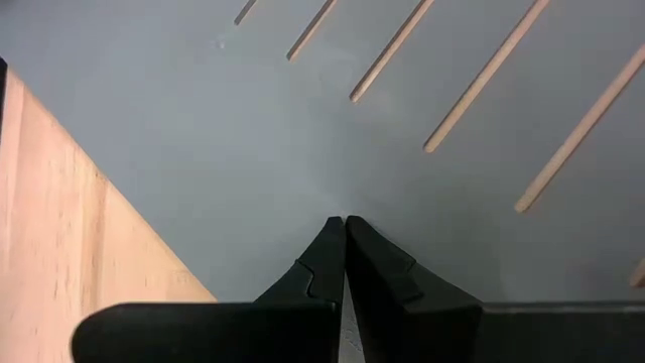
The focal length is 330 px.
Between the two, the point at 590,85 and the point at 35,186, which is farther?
the point at 35,186

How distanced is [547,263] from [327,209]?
2.62 inches

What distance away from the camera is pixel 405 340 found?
0.055m

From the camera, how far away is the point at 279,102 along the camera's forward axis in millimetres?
122

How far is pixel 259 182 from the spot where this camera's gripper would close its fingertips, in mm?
39

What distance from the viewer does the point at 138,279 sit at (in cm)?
12.7

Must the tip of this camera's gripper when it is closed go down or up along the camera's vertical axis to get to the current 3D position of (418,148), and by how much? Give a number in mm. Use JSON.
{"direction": "up", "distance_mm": 29}

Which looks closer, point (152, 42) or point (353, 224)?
point (353, 224)

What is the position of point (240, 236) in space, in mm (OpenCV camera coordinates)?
(-29, 20, 119)

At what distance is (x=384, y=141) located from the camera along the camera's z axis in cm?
10.9

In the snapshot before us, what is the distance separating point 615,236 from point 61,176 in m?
0.205

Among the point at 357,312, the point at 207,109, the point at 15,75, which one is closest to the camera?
the point at 357,312

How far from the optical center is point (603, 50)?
9.4cm

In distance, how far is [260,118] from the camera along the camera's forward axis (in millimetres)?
123

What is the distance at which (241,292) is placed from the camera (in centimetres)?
11.6

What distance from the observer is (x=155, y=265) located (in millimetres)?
126

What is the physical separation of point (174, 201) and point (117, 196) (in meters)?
0.028

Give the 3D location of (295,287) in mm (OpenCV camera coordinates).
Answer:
(-4, 20, 63)

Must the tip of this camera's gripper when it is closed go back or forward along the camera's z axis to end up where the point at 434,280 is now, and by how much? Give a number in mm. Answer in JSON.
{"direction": "back", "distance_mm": 43}

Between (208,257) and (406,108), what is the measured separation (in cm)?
8.9

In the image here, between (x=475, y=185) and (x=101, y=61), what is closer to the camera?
(x=475, y=185)

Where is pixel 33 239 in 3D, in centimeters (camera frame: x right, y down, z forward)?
(-12.8, 2.6, 14.5)

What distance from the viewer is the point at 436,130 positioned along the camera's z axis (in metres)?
0.105

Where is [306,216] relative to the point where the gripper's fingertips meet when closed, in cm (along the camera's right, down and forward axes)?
(-1.5, -0.7, 0.4)

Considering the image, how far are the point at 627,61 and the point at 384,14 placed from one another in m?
0.072

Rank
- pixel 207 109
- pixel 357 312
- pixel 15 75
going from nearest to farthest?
1. pixel 357 312
2. pixel 207 109
3. pixel 15 75

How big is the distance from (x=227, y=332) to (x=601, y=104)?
114 mm
